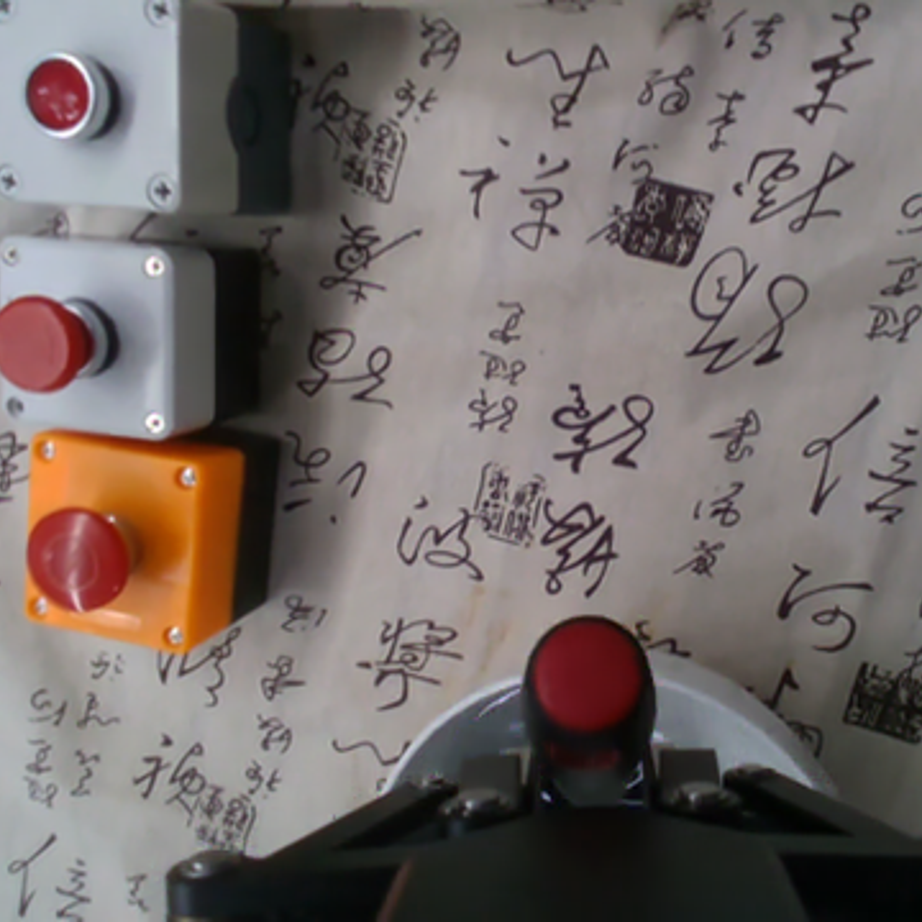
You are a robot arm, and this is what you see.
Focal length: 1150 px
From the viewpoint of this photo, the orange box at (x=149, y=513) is 44.5 cm away.
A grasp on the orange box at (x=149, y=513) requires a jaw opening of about 9.2 cm.
